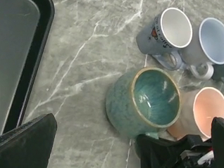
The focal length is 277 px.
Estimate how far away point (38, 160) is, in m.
0.126
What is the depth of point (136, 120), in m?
0.387
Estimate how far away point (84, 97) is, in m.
0.434
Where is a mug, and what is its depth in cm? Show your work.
Pixel: (144, 100)
Edge pixels: (105, 107), (179, 97)
Apparent size = √((179 − 105)² + (107 − 97)²) = 75 px
Real size ≈ 11.6 cm
Depth = focal length × real size ÷ apparent size = 277 × 11.6 ÷ 75 = 42.8 cm
